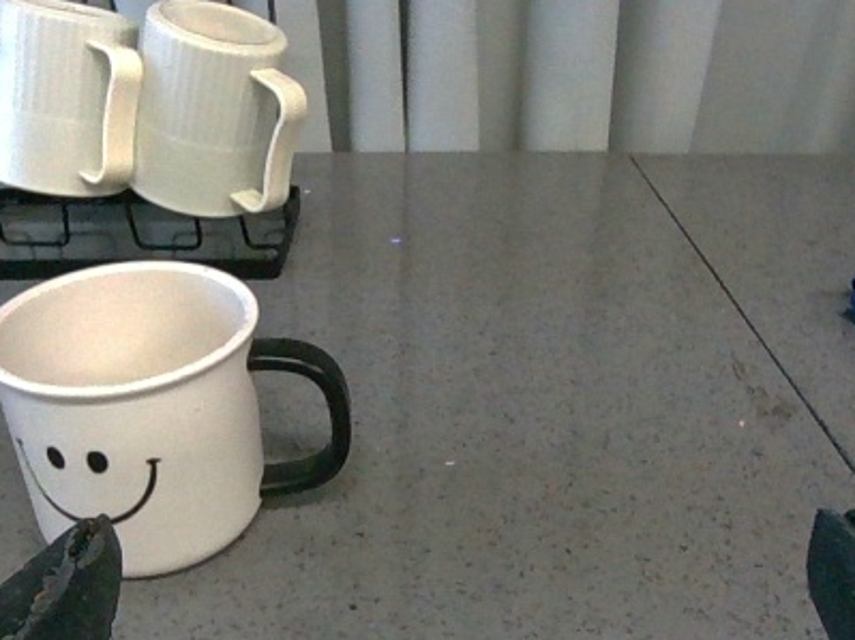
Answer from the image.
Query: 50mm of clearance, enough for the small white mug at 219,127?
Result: No.
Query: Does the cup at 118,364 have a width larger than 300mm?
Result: No.
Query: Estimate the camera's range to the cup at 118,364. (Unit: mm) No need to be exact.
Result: 351mm.
